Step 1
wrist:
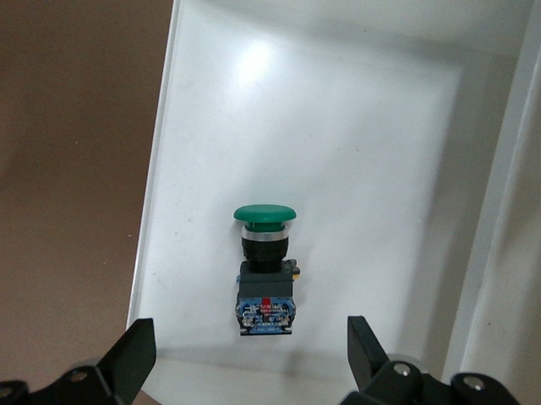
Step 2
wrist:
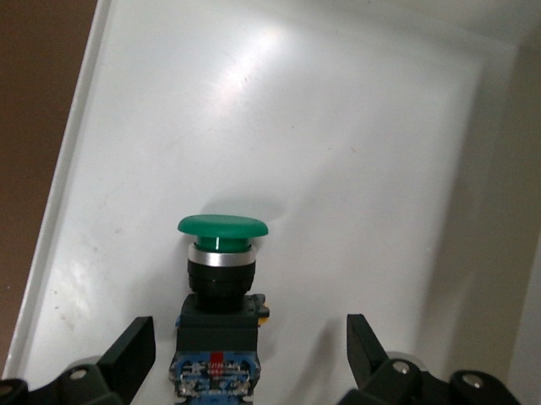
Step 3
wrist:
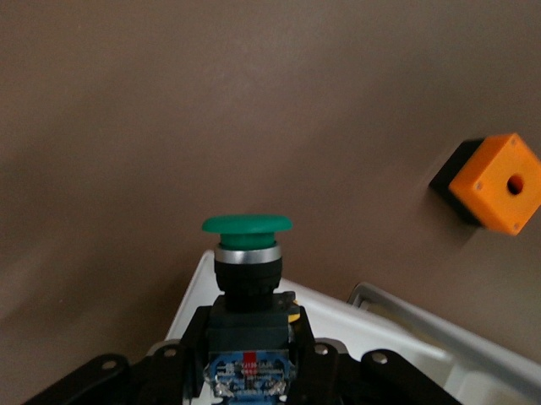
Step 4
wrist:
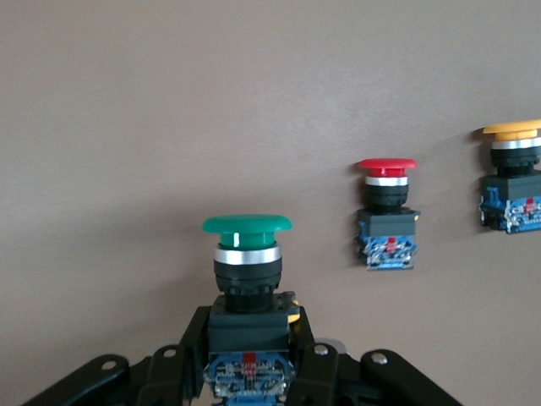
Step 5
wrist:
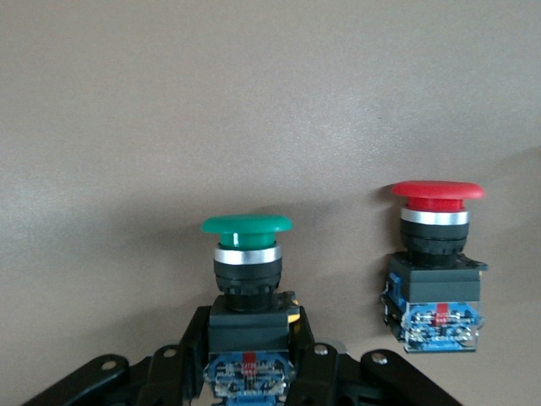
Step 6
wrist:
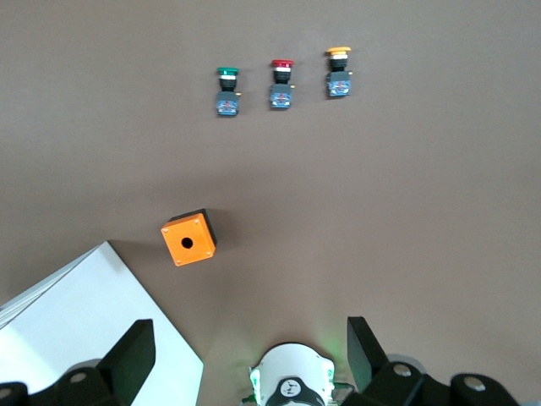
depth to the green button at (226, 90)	55.4 centimeters.
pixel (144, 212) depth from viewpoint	63.4 centimeters.
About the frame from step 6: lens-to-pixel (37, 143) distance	59.5 centimeters.
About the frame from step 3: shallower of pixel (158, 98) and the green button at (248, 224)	The green button at (248, 224).
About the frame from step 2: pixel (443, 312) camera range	17.7 centimeters.
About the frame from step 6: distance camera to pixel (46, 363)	40.2 centimeters.
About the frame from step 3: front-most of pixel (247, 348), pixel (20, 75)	Pixel (247, 348).
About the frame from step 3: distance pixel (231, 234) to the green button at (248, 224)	0.9 centimeters.
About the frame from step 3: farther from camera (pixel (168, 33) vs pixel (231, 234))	Pixel (168, 33).
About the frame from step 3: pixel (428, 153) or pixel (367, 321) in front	Pixel (367, 321).
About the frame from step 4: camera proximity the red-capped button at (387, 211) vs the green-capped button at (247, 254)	The green-capped button.
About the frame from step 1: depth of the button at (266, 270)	20.1 centimeters.
